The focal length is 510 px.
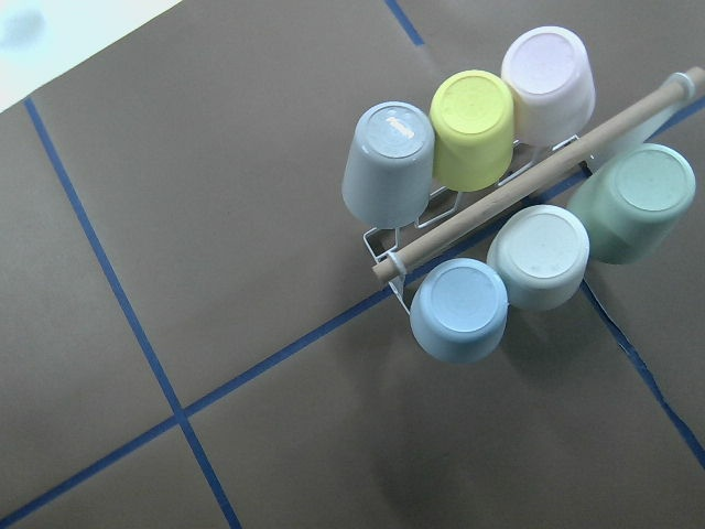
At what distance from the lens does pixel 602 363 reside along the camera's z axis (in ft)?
1.542

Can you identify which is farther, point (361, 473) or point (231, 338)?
point (231, 338)

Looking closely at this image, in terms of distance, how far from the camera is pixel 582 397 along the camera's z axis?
1.537ft

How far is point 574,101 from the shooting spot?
1.169 ft

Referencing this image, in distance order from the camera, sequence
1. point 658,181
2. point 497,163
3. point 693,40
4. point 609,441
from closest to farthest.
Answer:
point 658,181, point 497,163, point 609,441, point 693,40

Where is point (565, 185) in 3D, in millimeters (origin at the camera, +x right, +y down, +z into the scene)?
(206, -79, 497)

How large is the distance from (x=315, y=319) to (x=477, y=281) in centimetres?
22.1

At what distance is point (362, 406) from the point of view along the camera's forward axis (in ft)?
1.627

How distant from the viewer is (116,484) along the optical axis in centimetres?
51.9

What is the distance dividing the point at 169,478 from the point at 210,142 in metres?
0.351

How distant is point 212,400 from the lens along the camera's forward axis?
20.37 inches

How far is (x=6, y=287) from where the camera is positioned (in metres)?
0.568

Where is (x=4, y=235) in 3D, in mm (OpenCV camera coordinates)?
(-393, -36, 577)

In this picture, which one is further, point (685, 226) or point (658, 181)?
point (685, 226)

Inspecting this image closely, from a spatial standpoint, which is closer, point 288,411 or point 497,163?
point 497,163

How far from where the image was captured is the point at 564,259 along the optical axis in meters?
0.329

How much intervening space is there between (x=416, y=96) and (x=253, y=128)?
17.6 centimetres

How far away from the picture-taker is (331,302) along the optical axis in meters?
0.514

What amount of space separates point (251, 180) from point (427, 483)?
350 millimetres

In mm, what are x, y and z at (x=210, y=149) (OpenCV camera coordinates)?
(-154, -128, 556)

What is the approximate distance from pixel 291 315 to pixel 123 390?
193mm

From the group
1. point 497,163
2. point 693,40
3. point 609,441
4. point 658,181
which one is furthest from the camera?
point 693,40

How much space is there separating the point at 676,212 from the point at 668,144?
20.3 cm
